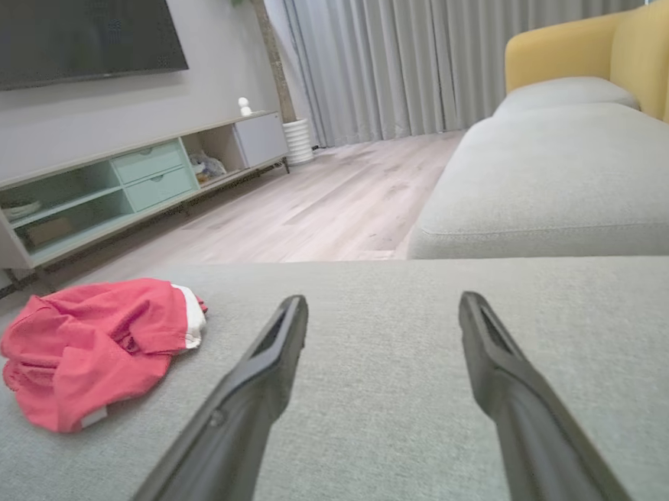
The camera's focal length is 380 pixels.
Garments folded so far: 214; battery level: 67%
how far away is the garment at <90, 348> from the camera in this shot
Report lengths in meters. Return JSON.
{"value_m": 0.3}
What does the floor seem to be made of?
It looks like pale wood or wood-effect planks.
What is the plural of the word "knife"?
Knives
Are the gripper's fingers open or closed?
Open
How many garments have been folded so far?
214 garments
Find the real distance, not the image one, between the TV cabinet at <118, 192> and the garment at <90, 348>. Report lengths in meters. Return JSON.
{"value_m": 2.0}
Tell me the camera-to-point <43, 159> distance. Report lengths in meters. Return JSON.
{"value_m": 2.0}
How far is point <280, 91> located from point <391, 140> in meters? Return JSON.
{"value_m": 1.1}
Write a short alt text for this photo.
A gripper over a grey sofa with a crumpled red garment on it, in a living room with a TV.
